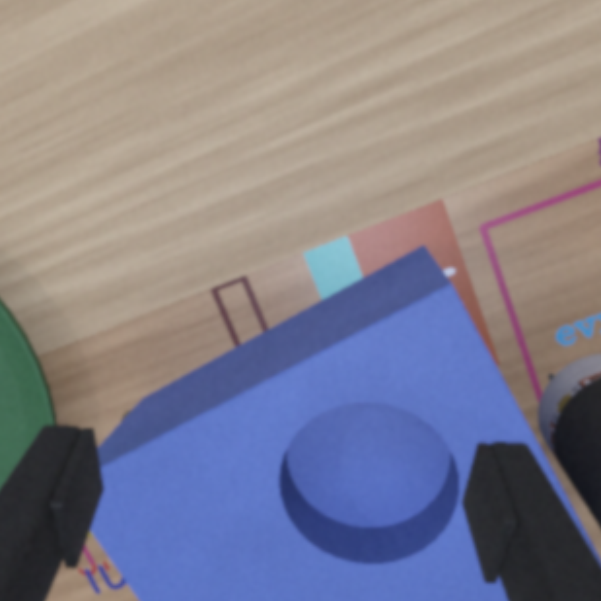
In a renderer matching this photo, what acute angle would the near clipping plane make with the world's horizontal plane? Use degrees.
14 degrees
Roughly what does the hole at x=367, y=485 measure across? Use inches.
2 inches
